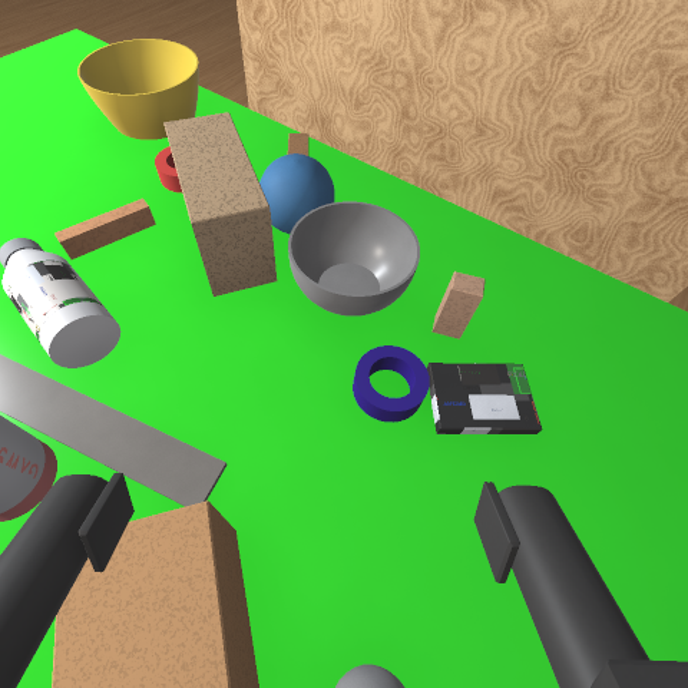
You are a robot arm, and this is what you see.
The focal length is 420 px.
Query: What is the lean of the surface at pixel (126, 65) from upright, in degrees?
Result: approximately 15 degrees
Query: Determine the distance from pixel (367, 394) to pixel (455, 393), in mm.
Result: approximately 64 mm
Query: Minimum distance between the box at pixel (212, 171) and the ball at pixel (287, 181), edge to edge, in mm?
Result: approximately 5 mm
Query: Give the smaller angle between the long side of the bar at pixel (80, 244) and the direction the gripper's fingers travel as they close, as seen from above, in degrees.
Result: approximately 38 degrees
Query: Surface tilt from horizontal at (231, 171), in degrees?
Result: approximately 0 degrees
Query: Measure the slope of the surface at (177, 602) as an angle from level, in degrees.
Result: approximately 0 degrees
